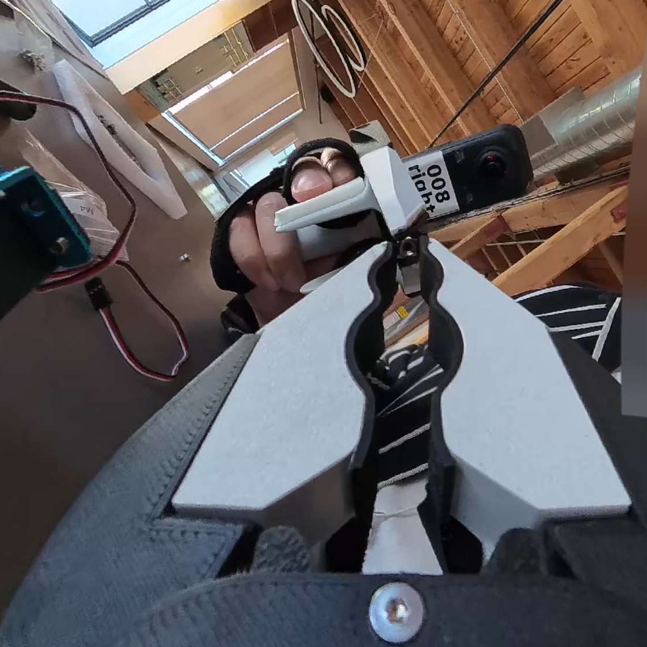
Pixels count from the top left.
### what is the distance from camera to point (586, 22) minus the distance to point (2, 21)
A rough figure will do.
roughly 193 cm

### what is the distance from camera to point (78, 432) minus the distance to point (578, 542)
A rough figure will do.
roughly 12 cm

### What's the distance to point (203, 520) from the camera position? A rough figure will do.
roughly 7 cm

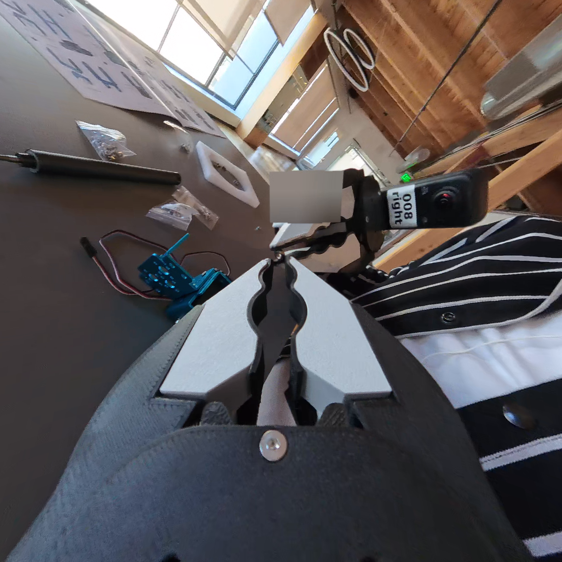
### What's the distance to point (503, 107) from the camera position? A rough figure will do.
roughly 246 cm

